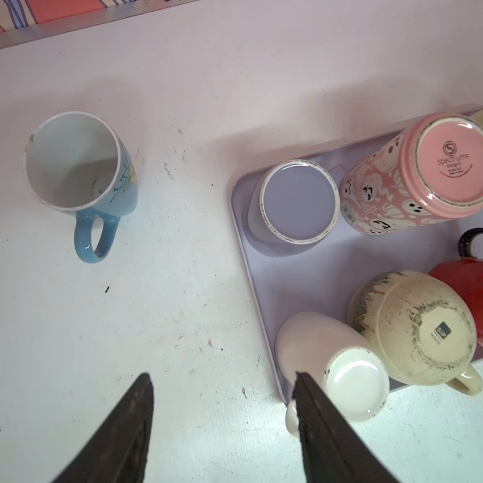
Question: Nearest to the fingers out of the white mug at x=318, y=347 and the lavender tray at x=310, y=280?
Answer: white mug

